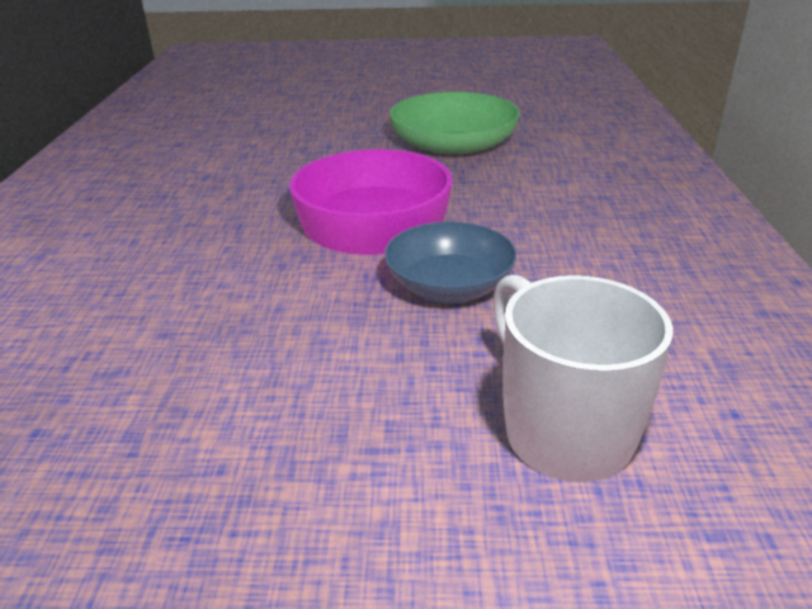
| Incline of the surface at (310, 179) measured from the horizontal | 81° |
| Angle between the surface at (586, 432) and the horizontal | 87° |
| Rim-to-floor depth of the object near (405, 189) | 3.4 cm |
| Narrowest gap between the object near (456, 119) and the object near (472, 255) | 17.4 cm |
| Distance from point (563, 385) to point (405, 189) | 37.1 cm |
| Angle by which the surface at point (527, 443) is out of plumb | 7° |
